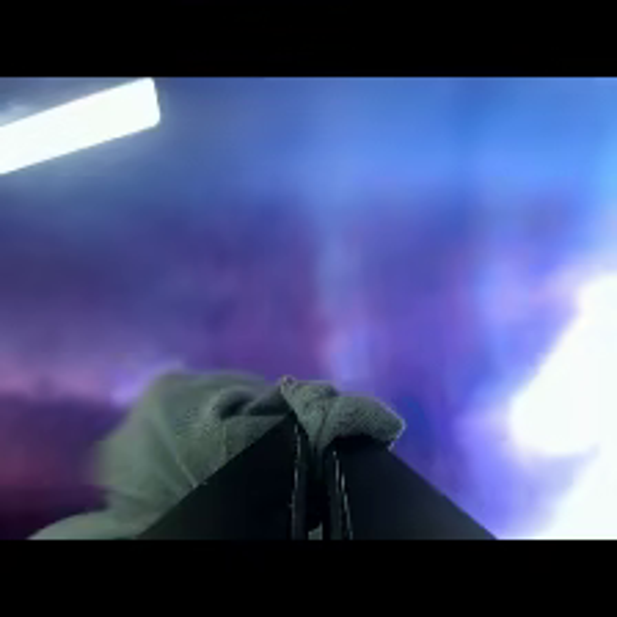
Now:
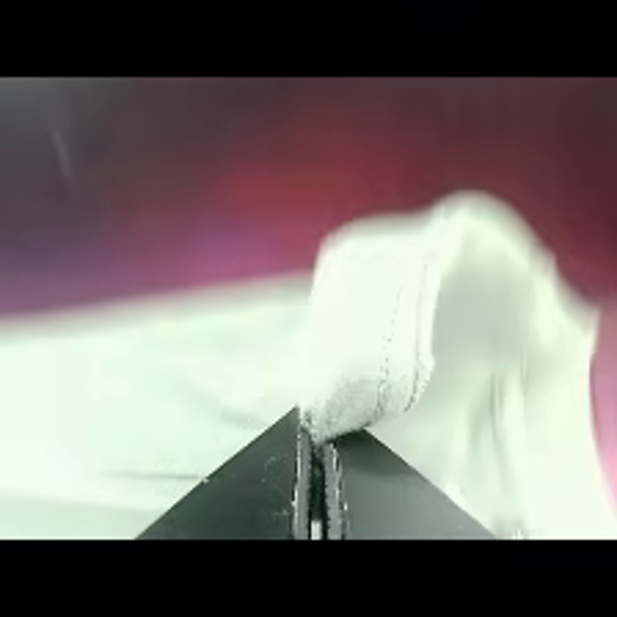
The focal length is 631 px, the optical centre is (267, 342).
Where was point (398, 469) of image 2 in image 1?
on the gripper
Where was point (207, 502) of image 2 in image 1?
on the gripper
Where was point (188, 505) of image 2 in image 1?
on the gripper
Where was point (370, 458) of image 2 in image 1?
on the gripper
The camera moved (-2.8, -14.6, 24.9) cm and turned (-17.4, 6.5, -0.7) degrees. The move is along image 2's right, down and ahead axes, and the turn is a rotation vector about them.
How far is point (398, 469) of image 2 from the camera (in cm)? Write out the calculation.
Same point in image 1: it moves with the camera, so can't triangulate
Depth ≈ 13.0 cm
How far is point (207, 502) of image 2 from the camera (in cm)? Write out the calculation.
Same point in image 1: it moves with the camera, so can't triangulate
Depth ≈ 11.4 cm
